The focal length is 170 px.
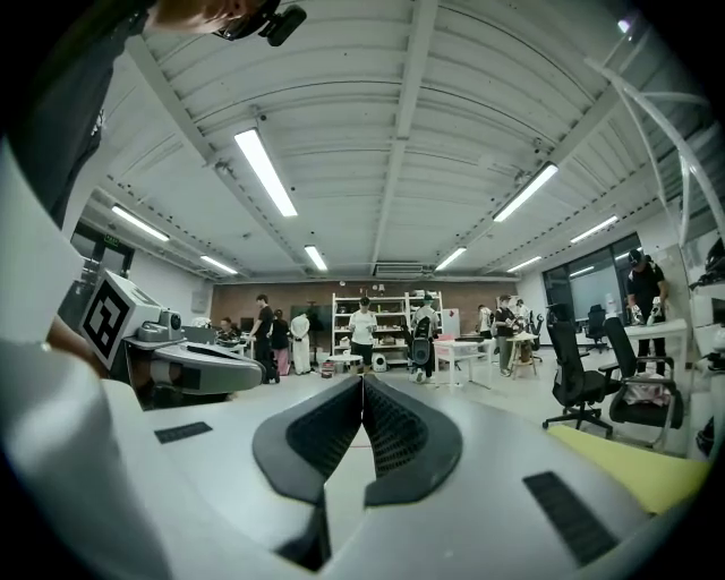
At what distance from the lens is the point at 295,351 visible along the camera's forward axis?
146.27 inches

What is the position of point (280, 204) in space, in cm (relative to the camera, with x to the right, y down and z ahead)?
(-98.1, -101.8, 177.6)

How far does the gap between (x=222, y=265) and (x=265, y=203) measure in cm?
250.0

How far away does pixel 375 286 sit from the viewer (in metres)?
4.744

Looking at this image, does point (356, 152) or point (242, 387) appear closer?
point (242, 387)

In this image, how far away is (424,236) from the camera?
134.11 inches

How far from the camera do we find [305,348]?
3.782 m

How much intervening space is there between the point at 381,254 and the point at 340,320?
2002mm

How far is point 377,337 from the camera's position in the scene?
14.822 ft

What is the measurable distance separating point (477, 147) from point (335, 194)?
191.5 centimetres

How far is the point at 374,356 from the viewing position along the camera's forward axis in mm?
4017

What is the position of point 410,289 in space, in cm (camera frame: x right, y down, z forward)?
(134.2, -4.8, 484.9)

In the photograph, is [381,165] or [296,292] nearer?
[381,165]

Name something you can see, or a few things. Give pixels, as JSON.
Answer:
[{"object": "yellow cloth", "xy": [634, 466]}]

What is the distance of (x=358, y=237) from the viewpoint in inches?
134.89

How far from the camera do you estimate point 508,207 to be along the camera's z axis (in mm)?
1818

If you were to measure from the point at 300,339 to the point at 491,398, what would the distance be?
3.770 meters

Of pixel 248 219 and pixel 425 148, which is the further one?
pixel 248 219
